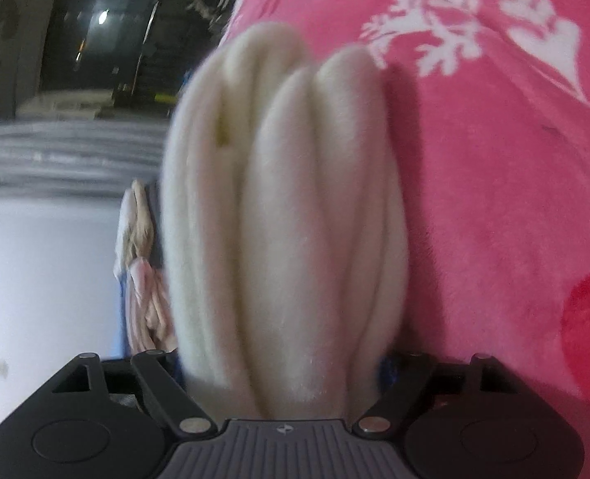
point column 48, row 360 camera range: 41.7 in.
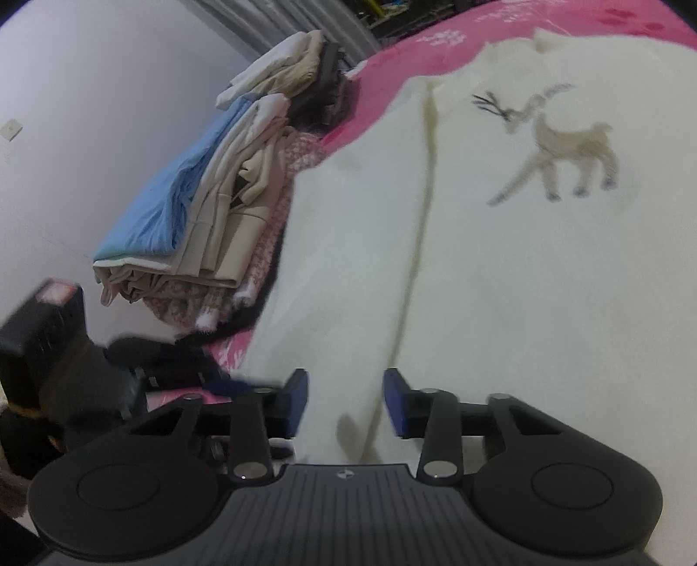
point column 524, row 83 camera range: 9.9 in.
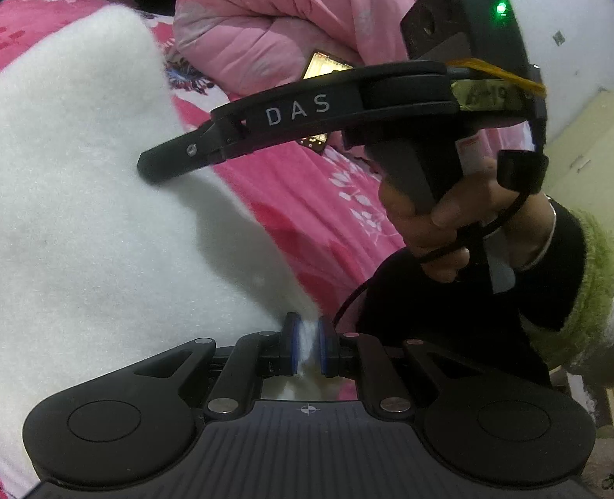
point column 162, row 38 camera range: 16.6 in.
